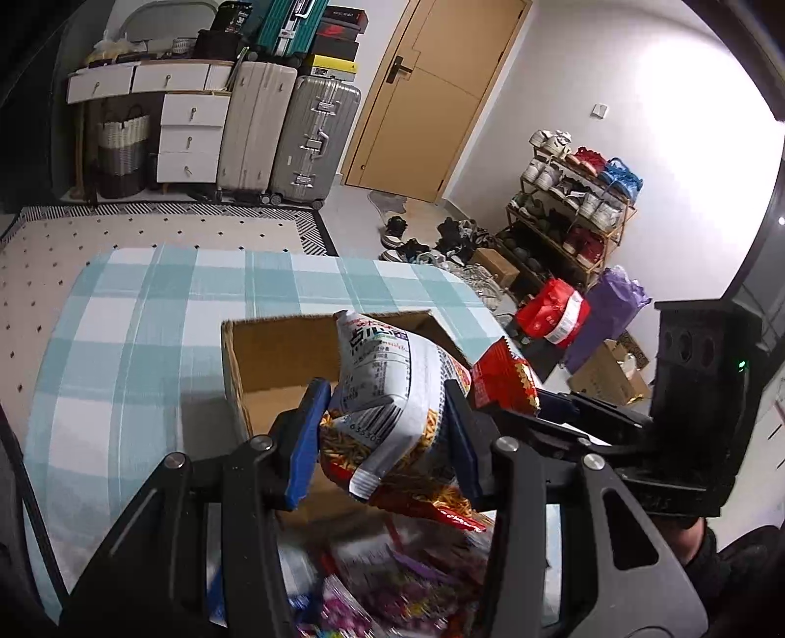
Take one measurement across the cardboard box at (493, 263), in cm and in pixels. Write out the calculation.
Real span: about 27.3 cm
Edges: (476, 250), (514, 281)
Span in the image = sqrt((514 - 476)^2 + (281 - 250)^2) = 49 px
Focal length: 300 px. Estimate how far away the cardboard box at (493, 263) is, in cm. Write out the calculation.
Distance from the camera = focal length * real span / span in the image = 300 * 27.3 / 49 = 167.1 cm
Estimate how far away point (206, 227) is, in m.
1.16
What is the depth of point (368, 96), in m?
1.73
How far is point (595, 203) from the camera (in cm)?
119.1
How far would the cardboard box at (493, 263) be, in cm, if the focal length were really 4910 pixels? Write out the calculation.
Distance from the camera = focal length * real span / span in the image = 4910 * 27.3 / 49 = 2735.6 cm
